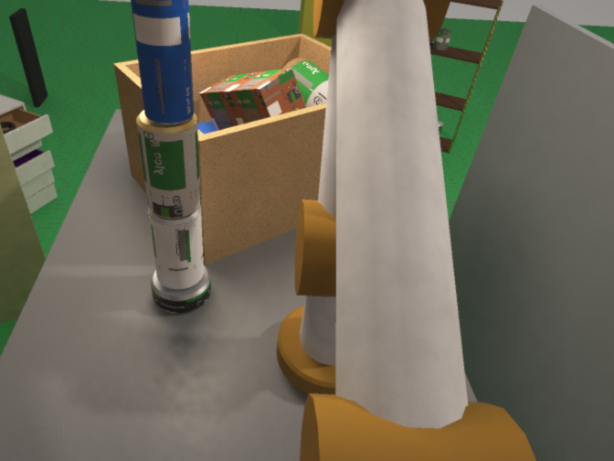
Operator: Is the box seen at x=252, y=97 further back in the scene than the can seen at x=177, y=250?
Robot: Yes.
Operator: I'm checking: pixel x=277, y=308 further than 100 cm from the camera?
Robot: No.
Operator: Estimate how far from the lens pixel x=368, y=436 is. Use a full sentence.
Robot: Along the camera's viewing axis, pixel x=368, y=436 is 24.1 cm out.
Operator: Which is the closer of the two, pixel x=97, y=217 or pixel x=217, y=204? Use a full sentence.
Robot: Between pixel x=97, y=217 and pixel x=217, y=204, the lens is nearest to pixel x=217, y=204.
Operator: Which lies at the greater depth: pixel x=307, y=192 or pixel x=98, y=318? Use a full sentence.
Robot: Ranking pixel x=307, y=192 and pixel x=98, y=318 by depth, the farther comes out as pixel x=307, y=192.
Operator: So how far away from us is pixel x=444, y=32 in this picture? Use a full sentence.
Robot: Relative to the camera, pixel x=444, y=32 sits at a depth of 253.0 cm.
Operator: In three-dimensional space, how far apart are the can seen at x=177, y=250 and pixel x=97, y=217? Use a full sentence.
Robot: Measured point to point, the can seen at x=177, y=250 and pixel x=97, y=217 are 28.8 cm apart.
